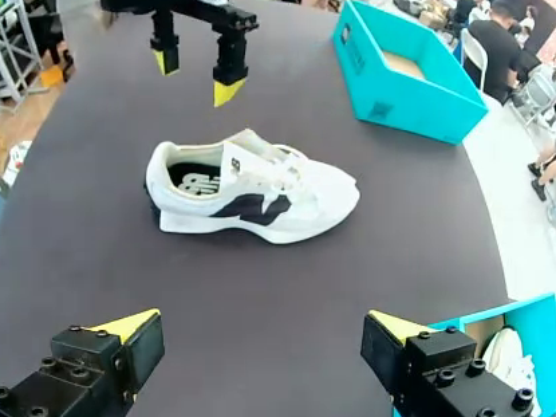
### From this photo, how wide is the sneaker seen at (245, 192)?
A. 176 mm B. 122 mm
B

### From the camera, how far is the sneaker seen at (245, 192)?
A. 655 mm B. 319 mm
B

